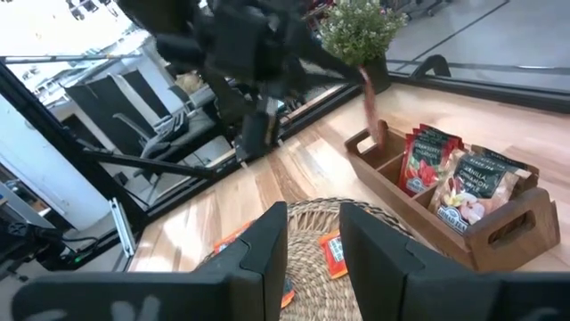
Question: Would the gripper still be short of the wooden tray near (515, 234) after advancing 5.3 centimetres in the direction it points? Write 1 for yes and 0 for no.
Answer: 1

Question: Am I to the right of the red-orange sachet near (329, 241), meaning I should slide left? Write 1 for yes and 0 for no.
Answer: 0

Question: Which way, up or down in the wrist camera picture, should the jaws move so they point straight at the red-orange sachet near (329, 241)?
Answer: Down.

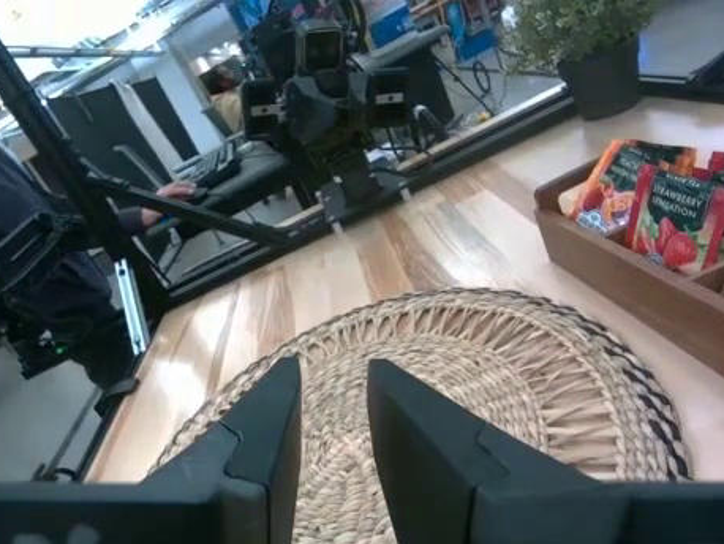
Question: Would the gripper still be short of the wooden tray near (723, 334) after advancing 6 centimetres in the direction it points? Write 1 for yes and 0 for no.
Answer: 1

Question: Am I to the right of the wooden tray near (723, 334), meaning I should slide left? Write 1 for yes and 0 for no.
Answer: 0

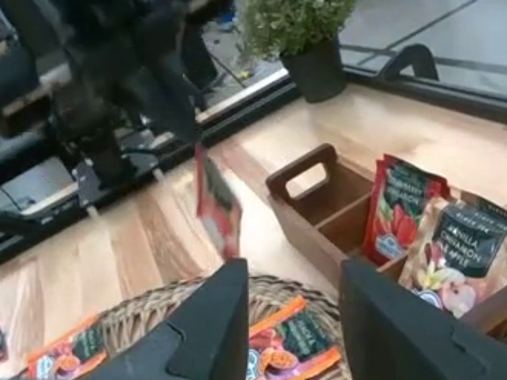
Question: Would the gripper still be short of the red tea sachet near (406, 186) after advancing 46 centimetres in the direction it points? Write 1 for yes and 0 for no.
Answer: 0

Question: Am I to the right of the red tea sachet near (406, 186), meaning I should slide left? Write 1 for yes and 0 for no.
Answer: 0

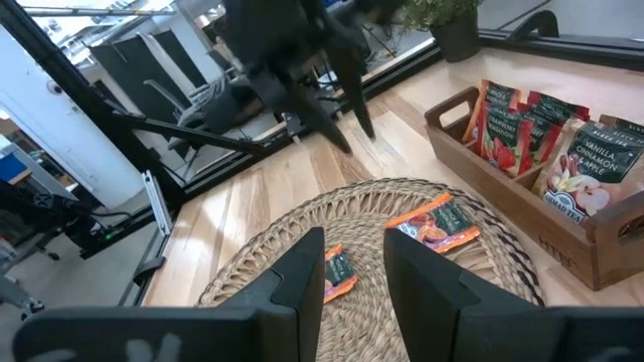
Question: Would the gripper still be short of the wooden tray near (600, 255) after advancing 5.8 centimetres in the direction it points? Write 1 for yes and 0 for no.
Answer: 1

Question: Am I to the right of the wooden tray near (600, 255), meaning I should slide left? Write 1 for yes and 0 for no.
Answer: 0

